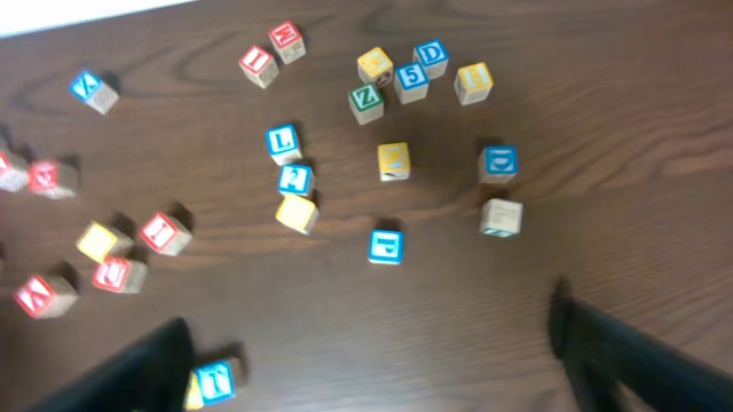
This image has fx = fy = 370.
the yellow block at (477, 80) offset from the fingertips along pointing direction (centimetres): 35.3
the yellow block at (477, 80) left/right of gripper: right
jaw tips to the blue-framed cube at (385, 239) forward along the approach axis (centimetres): 24.4
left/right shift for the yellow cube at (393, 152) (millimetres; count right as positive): 29
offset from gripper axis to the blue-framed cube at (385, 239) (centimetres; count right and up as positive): (2.0, -11.1)
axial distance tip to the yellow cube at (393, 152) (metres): 0.301
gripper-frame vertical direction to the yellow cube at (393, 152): down
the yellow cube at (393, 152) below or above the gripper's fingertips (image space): above
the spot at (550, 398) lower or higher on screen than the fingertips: lower
